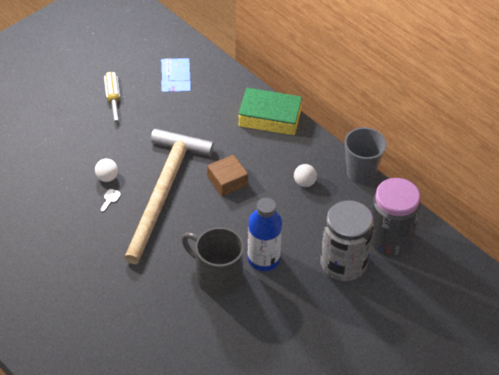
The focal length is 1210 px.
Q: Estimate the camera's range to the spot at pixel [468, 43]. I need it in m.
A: 2.36 m
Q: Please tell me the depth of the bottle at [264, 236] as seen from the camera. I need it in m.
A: 1.94 m
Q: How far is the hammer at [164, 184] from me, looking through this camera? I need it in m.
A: 2.10 m
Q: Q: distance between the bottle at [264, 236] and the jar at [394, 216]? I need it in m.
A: 0.22 m
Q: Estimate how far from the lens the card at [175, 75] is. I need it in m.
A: 2.30 m
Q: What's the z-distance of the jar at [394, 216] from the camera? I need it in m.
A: 1.96 m
